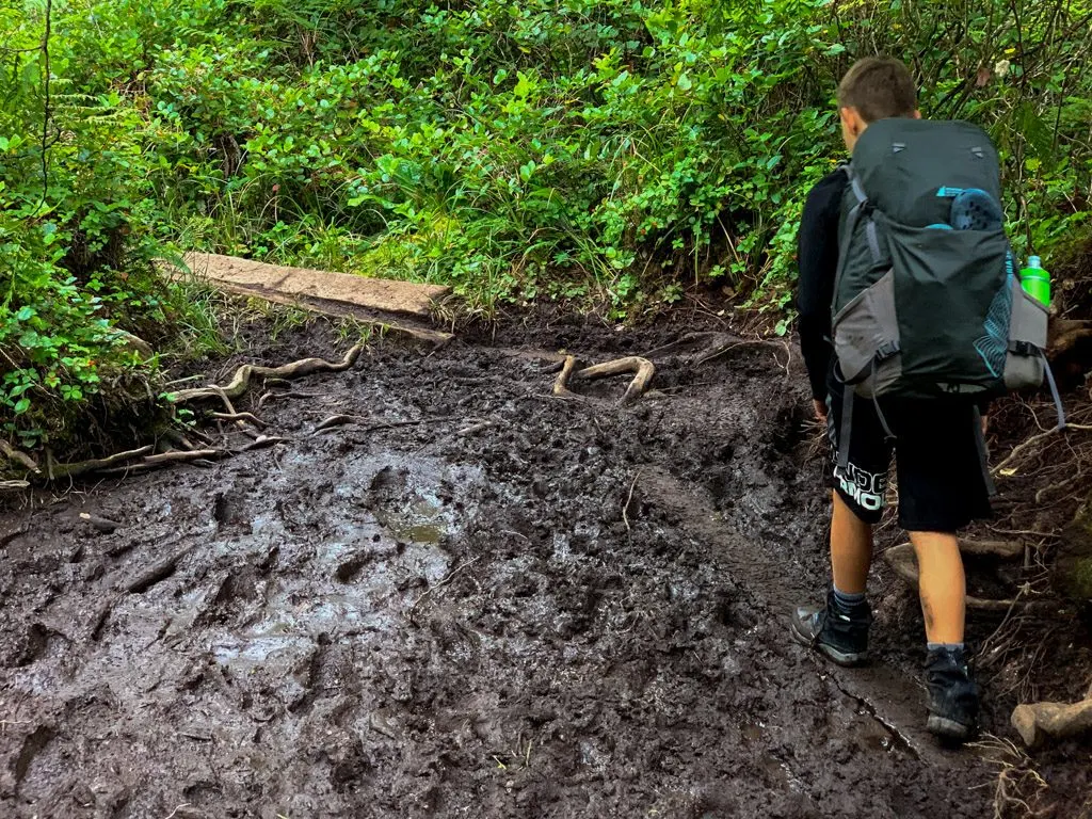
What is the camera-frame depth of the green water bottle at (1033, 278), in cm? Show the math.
Opposite edges: (1038, 255), (1045, 307)
Real size across the line of sight: about 15.0 cm
Size in pixels = sqrt((1045 - 1038)^2 + (307 - 255)^2) = 52 px
Focal length: about 860 px
Depth = focal length * real size / size in pixels = 860 * 15.0 / 52 = 248.1 cm
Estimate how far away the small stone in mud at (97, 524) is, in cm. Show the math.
Opposite edges: (79, 514), (119, 527)
Real size across the line of sight: about 19.9 cm
Size in pixels = sqrt((119 - 79)^2 + (527 - 514)^2) = 42 px
Depth = focal length * real size / size in pixels = 860 * 19.9 / 42 = 407.5 cm
